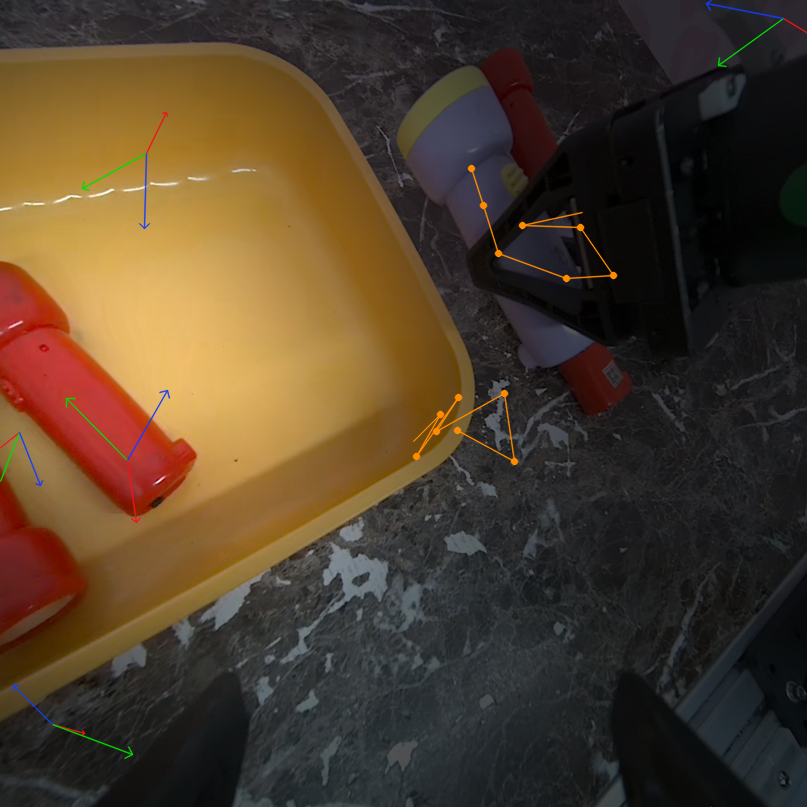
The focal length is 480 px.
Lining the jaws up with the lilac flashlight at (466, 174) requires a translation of 1 inch to the right and 3 inches up.
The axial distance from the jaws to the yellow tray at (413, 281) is 8 inches.
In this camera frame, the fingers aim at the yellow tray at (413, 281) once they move up.
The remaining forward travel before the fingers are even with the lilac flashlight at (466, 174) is 6 inches.
